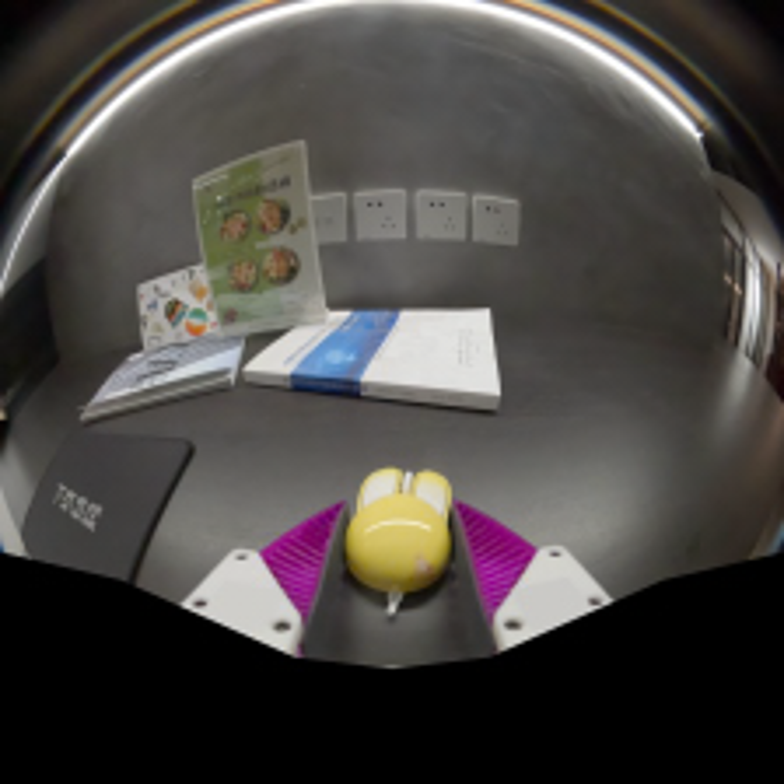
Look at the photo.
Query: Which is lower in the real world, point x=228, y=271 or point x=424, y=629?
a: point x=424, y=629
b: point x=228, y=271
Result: a
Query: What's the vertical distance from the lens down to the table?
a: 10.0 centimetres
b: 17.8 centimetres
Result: b
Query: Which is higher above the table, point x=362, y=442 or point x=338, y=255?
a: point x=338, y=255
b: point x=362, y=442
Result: a
